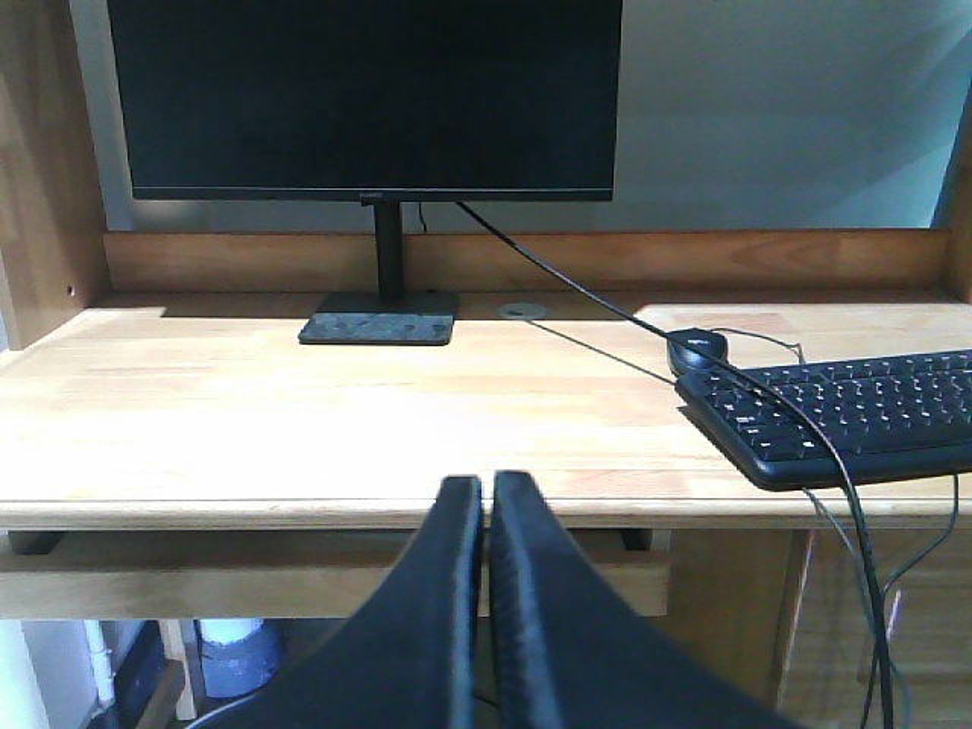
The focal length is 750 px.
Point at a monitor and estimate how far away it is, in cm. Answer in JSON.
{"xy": [366, 99], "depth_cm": 81.9}
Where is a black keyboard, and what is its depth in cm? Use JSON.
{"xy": [851, 418], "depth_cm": 62.6}
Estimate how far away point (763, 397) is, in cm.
65.4
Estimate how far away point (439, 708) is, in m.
0.06
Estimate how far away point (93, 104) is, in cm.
100.9
